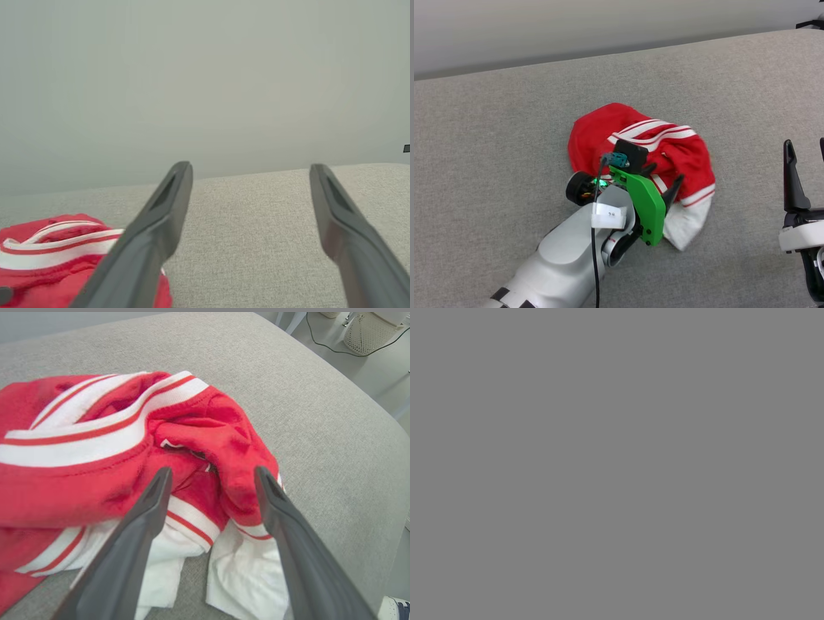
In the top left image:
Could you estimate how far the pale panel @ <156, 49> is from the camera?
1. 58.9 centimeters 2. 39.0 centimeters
1. 58.9 centimeters

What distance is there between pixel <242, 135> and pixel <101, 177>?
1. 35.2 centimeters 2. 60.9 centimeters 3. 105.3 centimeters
1. 35.2 centimeters

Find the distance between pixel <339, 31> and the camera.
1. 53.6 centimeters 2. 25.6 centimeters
1. 53.6 centimeters

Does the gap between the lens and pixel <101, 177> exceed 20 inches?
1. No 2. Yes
2. Yes

